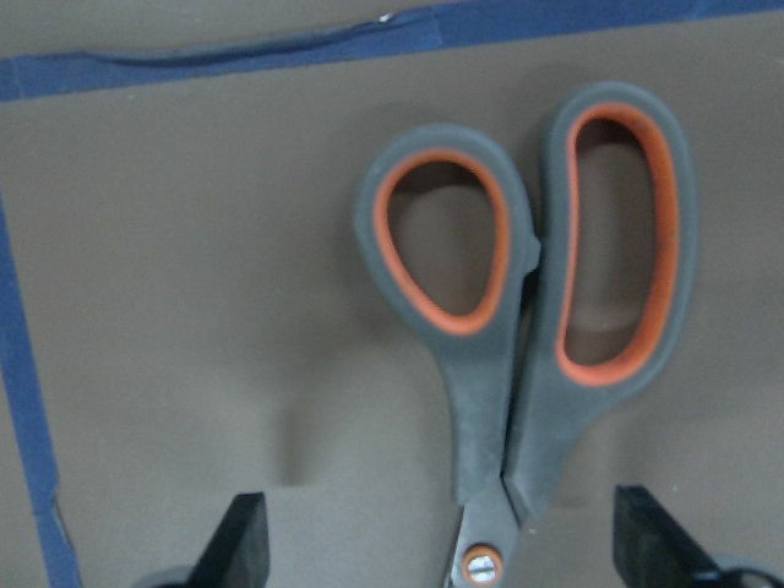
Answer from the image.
Horizontal and vertical move so the jaws point at the scissors?
1: 1.8 centimetres to the right, then 2.7 centimetres down 2: 1.8 centimetres to the right, then 2.7 centimetres up

2: 1.8 centimetres to the right, then 2.7 centimetres up

